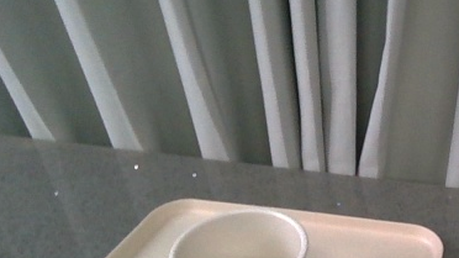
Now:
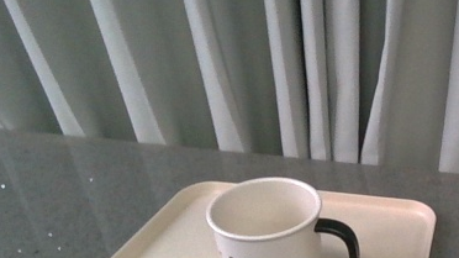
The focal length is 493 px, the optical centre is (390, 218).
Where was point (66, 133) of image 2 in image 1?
[33, 136]
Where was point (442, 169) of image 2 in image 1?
[449, 184]
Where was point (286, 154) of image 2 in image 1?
[276, 164]
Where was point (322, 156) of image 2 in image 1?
[315, 166]
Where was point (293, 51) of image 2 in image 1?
[281, 50]
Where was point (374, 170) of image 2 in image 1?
[373, 185]
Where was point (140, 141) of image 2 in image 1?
[114, 146]
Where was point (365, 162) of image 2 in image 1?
[363, 174]
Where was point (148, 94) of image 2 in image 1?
[121, 96]
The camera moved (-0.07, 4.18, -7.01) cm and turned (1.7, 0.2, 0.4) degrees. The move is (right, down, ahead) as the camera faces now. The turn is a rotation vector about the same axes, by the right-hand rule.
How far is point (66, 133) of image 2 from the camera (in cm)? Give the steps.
Match in image 1: (33, 136)
Lens distortion: too large to triangulate
Depth ≈ 77.2 cm
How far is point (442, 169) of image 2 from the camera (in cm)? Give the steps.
Match in image 1: (449, 184)
Lens distortion: small
With the camera's turn undone = (449, 184) rotated by (-1.7, -0.2, -0.4) degrees = (447, 198)
Disparity in y = 198 − 169 = 29 px
Pixels from centre = 198 − 218 = -20 px
Depth = (focal length × move down − pixels from centre × move ahead) / disparity = (493 × 4.18 − (-20) × (-7.01)) / 29 = (2060.74 − 140.2) / 29 = 1920.54 / 29 = 66.2 cm
